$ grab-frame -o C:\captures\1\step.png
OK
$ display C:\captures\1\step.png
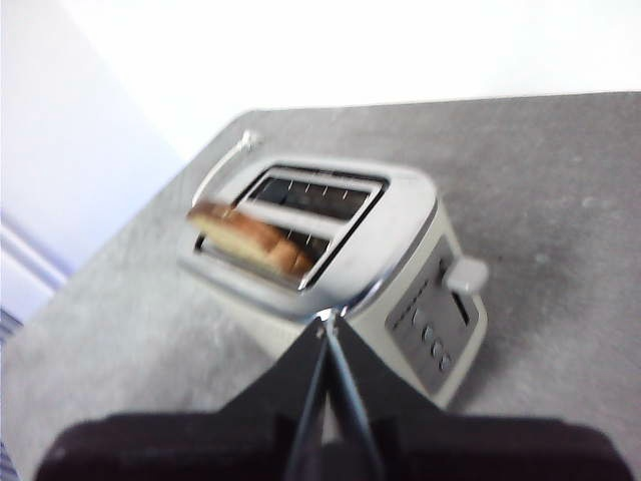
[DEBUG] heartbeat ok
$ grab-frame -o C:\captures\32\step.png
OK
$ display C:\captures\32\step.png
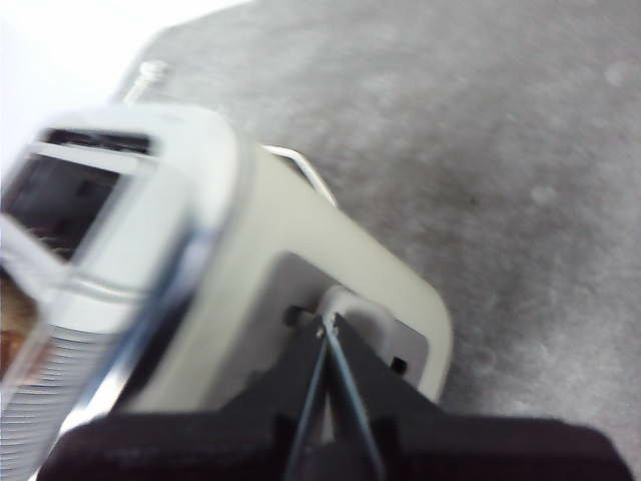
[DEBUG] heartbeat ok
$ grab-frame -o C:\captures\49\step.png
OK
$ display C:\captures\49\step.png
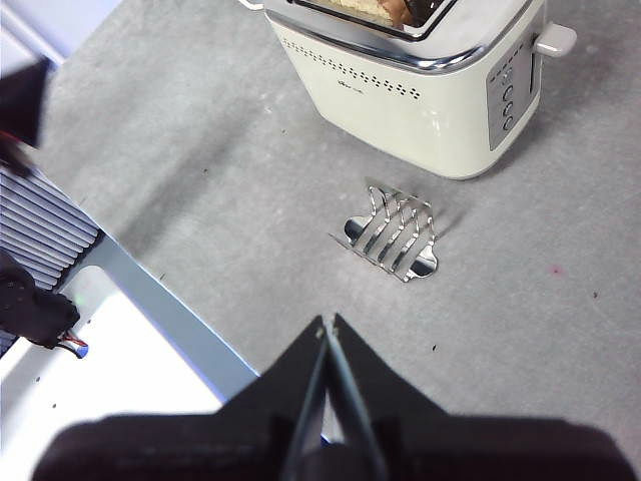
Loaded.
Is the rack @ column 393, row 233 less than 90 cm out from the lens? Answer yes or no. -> yes
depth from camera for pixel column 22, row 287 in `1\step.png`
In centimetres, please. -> 129.4
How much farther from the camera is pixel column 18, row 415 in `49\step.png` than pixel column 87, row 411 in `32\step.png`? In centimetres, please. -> 44.9
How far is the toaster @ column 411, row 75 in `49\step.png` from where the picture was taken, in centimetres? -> 35.4
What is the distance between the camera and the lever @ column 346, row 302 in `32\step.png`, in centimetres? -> 14.2
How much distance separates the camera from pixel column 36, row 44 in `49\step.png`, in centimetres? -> 125.0
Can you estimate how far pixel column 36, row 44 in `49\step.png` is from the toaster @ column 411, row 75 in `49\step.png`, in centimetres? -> 131.7
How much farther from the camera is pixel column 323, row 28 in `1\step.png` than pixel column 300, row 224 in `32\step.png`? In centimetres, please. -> 62.4
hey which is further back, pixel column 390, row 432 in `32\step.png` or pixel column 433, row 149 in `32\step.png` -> pixel column 433, row 149 in `32\step.png`
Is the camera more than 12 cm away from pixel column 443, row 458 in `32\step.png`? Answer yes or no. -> no
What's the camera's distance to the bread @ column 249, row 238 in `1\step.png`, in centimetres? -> 34.0
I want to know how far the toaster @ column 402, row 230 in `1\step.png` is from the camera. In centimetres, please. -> 30.7
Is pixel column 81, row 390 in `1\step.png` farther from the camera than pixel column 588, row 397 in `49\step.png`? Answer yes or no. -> yes
